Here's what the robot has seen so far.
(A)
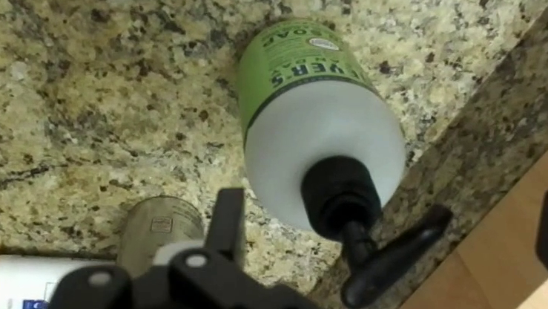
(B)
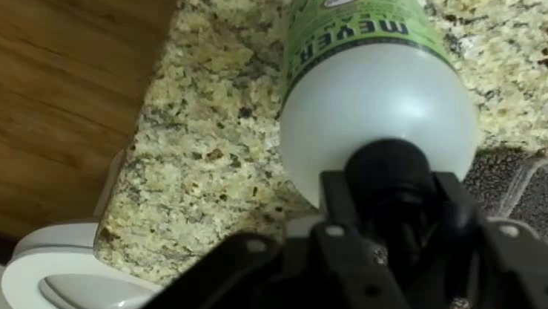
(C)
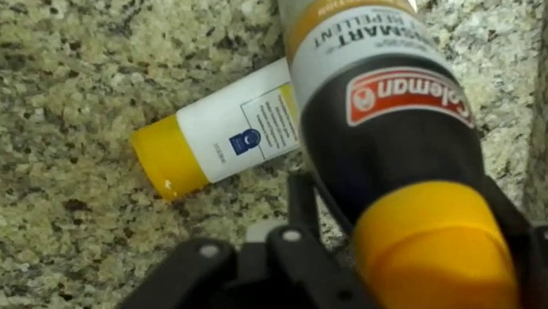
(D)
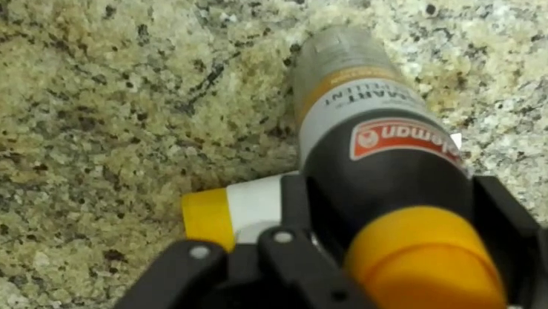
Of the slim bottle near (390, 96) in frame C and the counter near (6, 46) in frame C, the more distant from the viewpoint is the counter.
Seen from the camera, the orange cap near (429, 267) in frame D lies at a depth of 0.116m.
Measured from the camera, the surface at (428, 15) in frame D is 0.281m away.
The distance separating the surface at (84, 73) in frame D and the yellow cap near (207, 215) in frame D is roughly 0.099m.
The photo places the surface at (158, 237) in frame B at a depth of 0.393m.
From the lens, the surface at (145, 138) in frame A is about 0.335m away.
